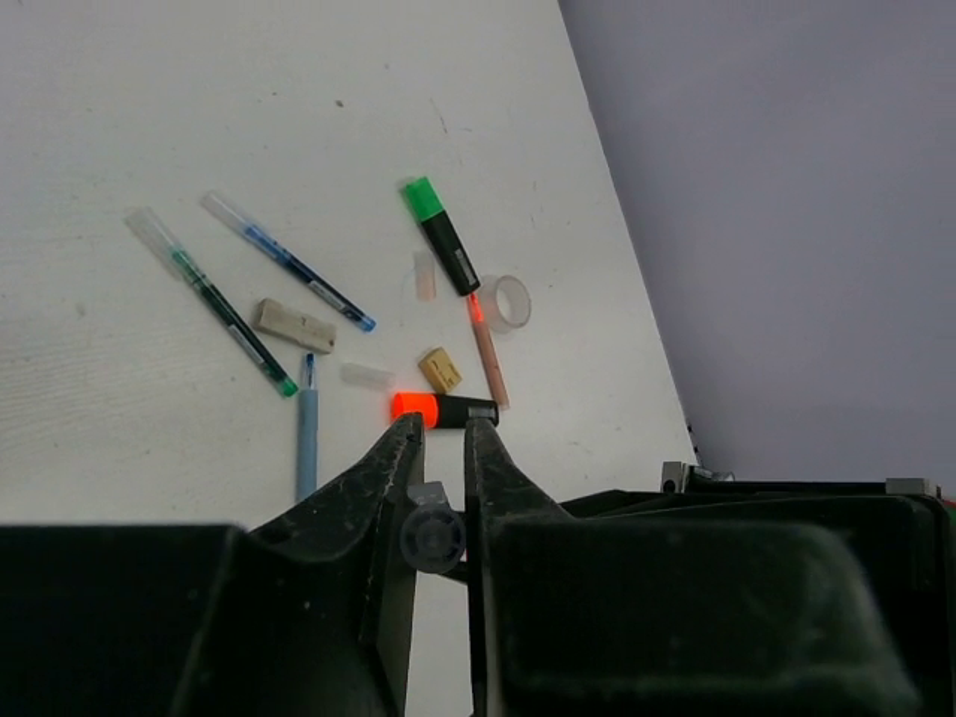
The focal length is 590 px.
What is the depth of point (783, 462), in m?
0.742
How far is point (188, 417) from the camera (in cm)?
34.2
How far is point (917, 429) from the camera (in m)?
0.638
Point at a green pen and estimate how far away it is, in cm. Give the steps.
Position in the image: (144, 223)
Edges: (134, 212), (295, 393)
Size in pixels = sqrt((295 - 134)**2 + (393 - 212)**2) = 242 px
Physical size ~ 14.3 cm
Distance from the camera = focal length * physical size / size in pixels = 590 * 14.3 / 242 = 34.9 cm
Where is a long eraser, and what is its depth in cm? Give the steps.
Position in the image: (277, 320)
Edges: (256, 310), (334, 344)
Size in pixels = sqrt((334 - 256)**2 + (344 - 310)**2) = 85 px
Physical size ~ 5.6 cm
Distance from the camera = focal length * physical size / size in pixels = 590 * 5.6 / 85 = 38.9 cm
